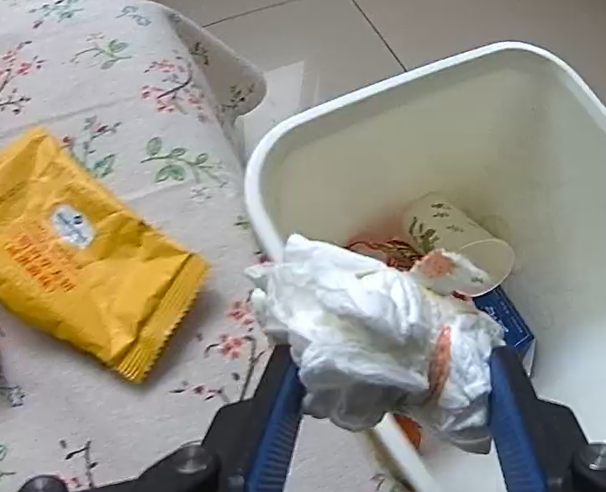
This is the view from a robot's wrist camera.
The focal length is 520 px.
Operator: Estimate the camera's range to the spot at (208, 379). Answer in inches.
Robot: Roughly 8.1 in.
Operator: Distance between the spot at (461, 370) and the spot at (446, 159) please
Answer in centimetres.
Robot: 27.6 cm or so.
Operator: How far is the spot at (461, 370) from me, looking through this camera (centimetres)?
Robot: Maybe 10.9 cm.
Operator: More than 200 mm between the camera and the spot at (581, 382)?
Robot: Yes
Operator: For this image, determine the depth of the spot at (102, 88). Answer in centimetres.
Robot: Approximately 25.5 cm.
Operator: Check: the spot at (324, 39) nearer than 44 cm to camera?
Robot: No
